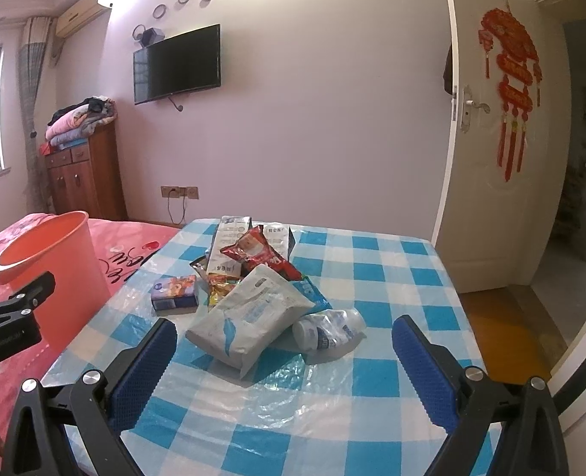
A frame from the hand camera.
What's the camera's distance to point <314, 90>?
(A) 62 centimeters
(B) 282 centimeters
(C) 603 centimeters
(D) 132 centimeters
D
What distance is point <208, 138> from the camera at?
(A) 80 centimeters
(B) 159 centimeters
B
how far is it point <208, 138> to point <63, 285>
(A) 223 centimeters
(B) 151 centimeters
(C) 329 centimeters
B
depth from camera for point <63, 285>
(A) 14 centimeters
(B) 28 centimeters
B
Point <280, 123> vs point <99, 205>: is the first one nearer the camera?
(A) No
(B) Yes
B
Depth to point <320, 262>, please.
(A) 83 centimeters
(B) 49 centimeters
B
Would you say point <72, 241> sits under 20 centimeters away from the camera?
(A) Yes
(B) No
B
